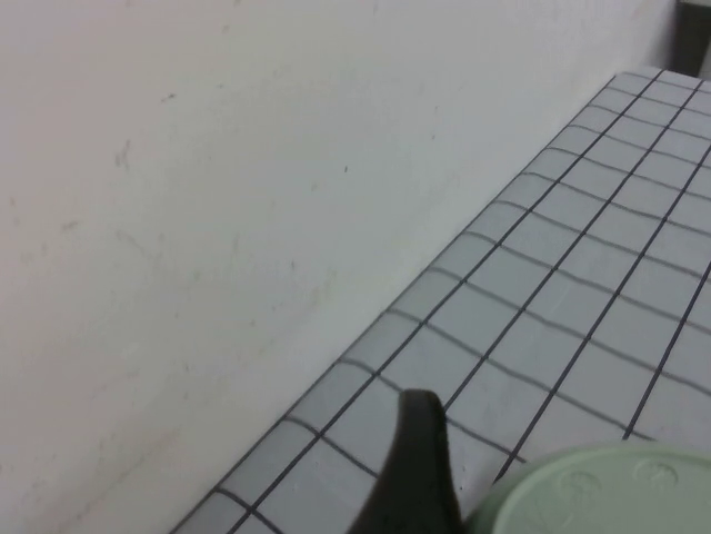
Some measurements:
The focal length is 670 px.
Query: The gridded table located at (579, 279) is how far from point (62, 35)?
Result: ~34.2 centimeters
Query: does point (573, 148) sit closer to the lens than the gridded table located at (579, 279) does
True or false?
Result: false
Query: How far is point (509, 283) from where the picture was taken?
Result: ~43.4 centimeters
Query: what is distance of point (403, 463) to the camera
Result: ~8.9 centimeters
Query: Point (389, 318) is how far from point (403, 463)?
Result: ~33.3 centimeters
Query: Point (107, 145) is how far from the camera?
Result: ~21.0 centimeters
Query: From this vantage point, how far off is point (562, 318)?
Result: ~40.7 centimeters
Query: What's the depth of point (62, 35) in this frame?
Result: ~18.3 centimeters
